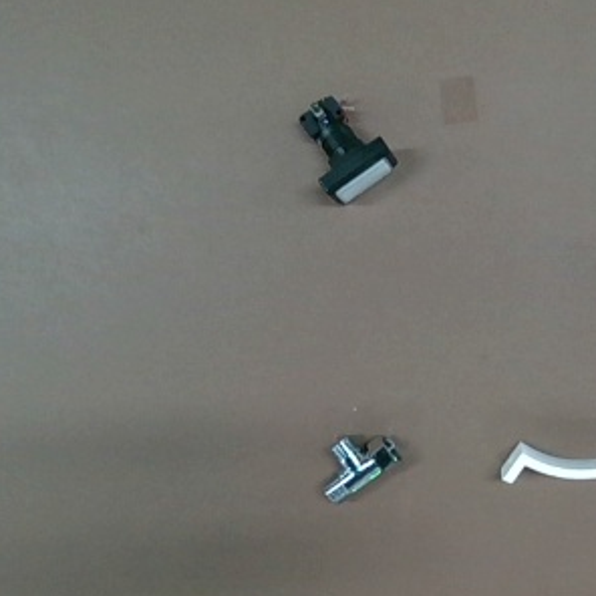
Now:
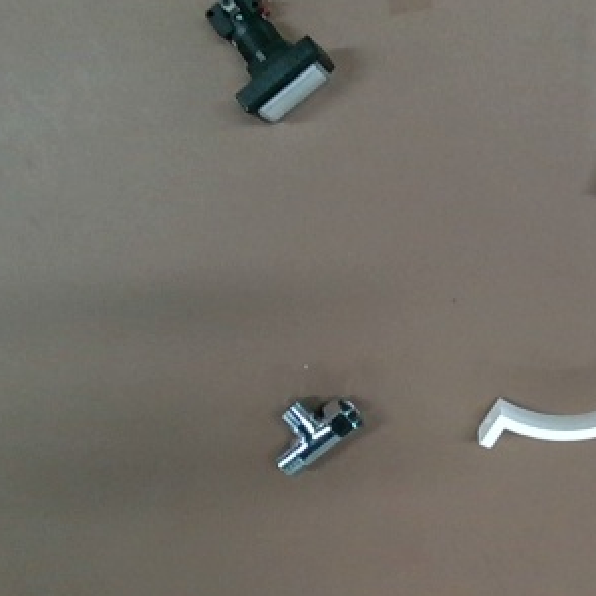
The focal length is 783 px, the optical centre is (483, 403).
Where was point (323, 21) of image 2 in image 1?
[391, 127]
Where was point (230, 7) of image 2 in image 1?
[319, 113]
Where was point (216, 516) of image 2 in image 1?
[265, 540]
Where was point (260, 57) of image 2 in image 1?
[341, 151]
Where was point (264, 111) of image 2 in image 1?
[339, 194]
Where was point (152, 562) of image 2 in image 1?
[203, 581]
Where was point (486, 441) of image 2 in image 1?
[507, 478]
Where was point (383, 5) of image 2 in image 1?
[439, 116]
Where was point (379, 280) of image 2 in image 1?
[423, 336]
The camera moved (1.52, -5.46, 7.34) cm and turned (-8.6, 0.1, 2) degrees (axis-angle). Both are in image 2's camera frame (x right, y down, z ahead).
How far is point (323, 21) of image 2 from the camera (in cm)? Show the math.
Match in image 1: (391, 127)
Lens distortion: small
With the camera's turn undone = (391, 127) rotated by (8.6, -0.1, -2) degrees = (371, -10)
Disparity in x = 371 - 323 = 48 px
Pixels from centre = 371 - 483 = -112 px
Depth = (focal length × move right - pixels from centre × move ahead) / disparity = (783 × 1.52 - (-112) × 7.34) / 48 = (1190.16 - (-822.08)) / 48 = 2012.24 / 48 = 41.9 cm
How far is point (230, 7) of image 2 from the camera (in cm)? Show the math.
Match in image 1: (319, 113)
Lens distortion: small
With the camera's turn undone = (319, 113) rotated by (8.6, -0.1, -2) degrees = (293, -23)
Disparity in x = 293 - 230 = 63 px
Pixels from centre = 293 - 483 = -190 px
Depth = (focal length × move right - pixels from centre × move ahead) / disparity = (783 × 1.52 - (-190) × 7.34) / 63 = (1190.16 - (-1394.6)) / 63 = 2584.76 / 63 = 41.0 cm
